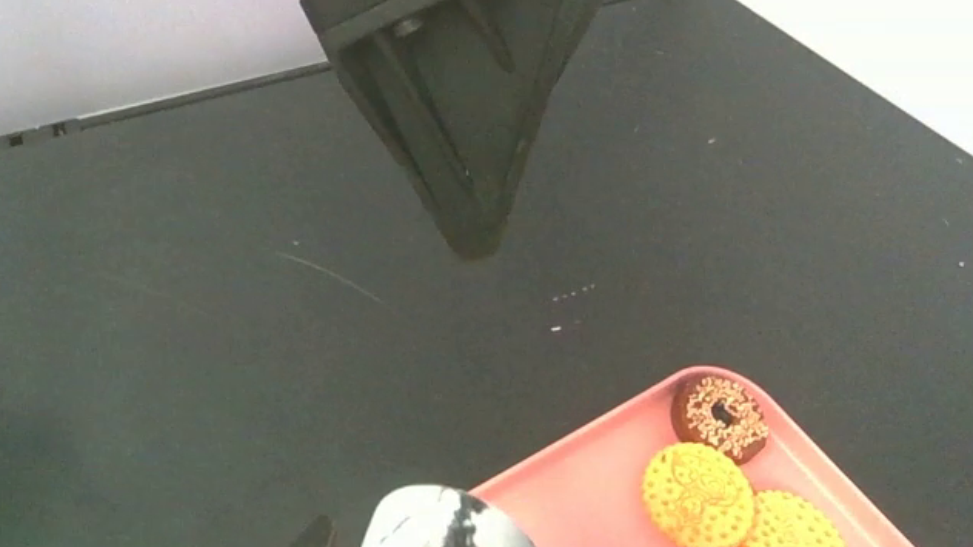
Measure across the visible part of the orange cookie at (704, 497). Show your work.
Actual size ≈ 4.8 cm
Edges: (642, 497), (753, 497)
Apparent size = 753 - 642 = 111 px
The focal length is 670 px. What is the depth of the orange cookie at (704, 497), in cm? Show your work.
Depth = focal length · actual size / apparent size = 670 · 4.8 / 111 = 29.0 cm
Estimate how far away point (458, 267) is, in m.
0.408
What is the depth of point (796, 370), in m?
0.371
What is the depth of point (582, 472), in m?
0.321
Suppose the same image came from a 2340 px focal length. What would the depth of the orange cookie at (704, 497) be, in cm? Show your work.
Depth = focal length · actual size / apparent size = 2340 · 4.8 / 111 = 101.2 cm
